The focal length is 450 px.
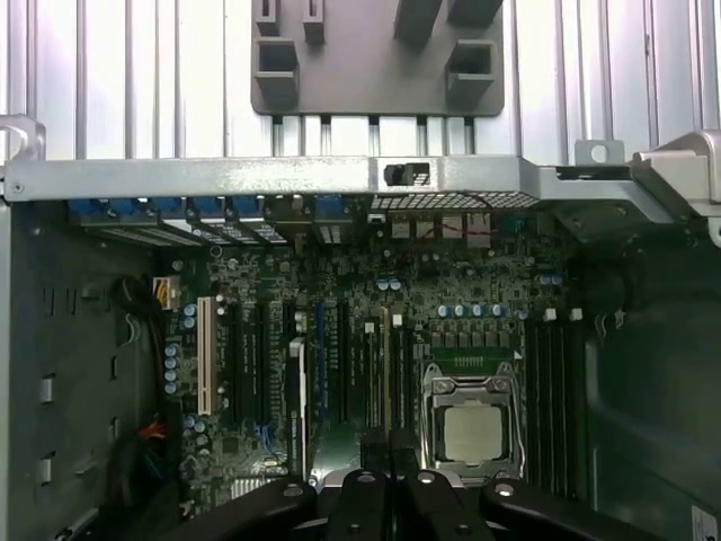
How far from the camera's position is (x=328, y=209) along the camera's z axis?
0.757 ft

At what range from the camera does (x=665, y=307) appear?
0.256 meters

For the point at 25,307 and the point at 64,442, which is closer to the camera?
the point at 25,307

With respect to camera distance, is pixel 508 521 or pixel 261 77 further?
pixel 261 77

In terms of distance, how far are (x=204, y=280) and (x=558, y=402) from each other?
28.7cm

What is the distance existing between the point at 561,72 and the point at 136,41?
1.168 feet

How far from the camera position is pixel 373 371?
33.9 centimetres

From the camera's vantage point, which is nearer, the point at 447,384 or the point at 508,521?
the point at 508,521

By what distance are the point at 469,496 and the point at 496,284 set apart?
0.261 metres

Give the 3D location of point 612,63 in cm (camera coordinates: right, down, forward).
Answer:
(21.7, -18.2, 37.7)

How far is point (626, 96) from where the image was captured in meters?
0.376

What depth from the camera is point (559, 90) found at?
0.374 m

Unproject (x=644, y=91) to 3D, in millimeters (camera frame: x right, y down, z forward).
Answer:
(244, -158, 376)

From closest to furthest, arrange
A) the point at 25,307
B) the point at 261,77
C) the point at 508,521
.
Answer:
the point at 508,521 < the point at 25,307 < the point at 261,77

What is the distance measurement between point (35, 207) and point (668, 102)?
0.464 meters

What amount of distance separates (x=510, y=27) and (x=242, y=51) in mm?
228

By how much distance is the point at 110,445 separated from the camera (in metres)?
0.271

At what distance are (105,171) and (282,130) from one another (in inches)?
7.78

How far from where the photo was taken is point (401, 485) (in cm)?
11.2

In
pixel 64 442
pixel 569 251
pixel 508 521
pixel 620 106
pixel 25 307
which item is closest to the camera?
pixel 508 521

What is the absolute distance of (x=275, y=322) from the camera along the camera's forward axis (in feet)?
1.113

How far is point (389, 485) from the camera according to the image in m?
0.114

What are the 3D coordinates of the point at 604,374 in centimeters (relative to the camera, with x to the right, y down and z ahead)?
(18.2, 7.2, 32.7)
